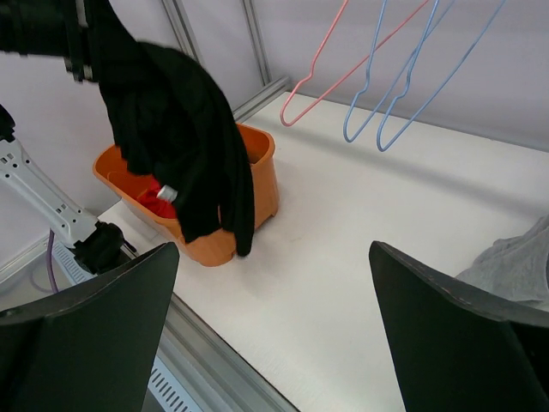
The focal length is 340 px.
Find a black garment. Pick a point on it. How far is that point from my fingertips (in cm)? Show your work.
Where the fingertips would meet: pixel (272, 250), depth ≈ 14.9 cm
Black garment: pixel (176, 132), depth ≈ 37.0 cm
Ahead = object depth - fingertip depth = 37.0 - 14.9 = 22.1 cm
Right of the fingertips ≈ -10.8 cm
Down from the fingertips ≈ -10.4 cm
Straight-line distance = sqrt(ahead^2 + right^2 + down^2) = sqrt(22.1^2 + (-10.8)^2 + (-10.4)^2) = 26.7 cm
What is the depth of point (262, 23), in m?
1.046
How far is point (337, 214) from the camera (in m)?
0.706
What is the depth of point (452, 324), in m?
0.081
